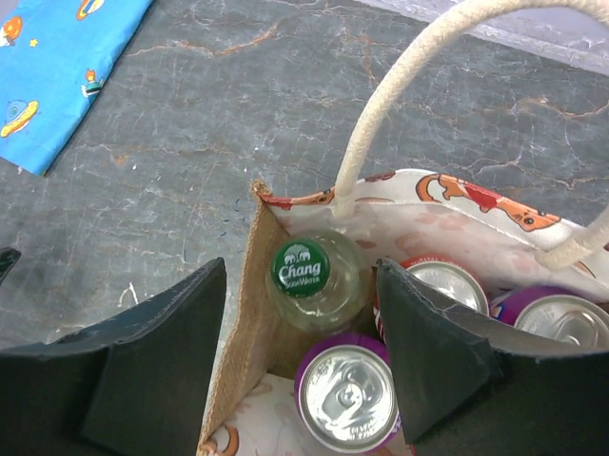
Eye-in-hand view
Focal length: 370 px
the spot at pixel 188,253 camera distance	356 mm.
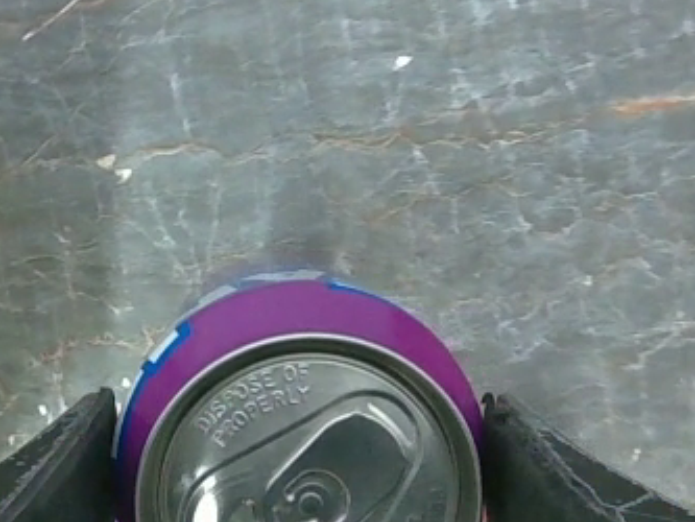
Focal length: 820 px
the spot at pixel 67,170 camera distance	283 mm.
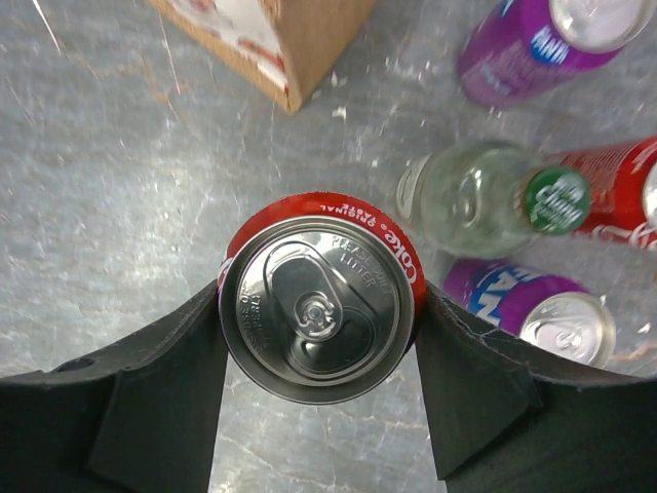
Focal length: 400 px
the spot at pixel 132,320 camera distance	313 mm.
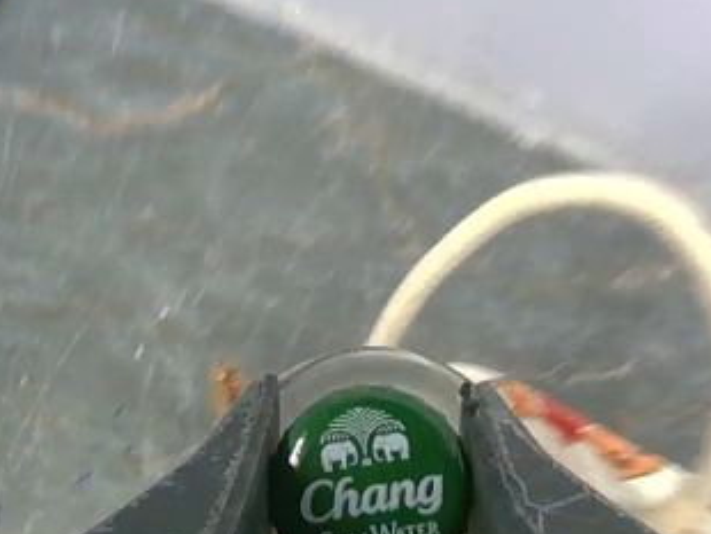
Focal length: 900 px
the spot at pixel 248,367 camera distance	451 mm.
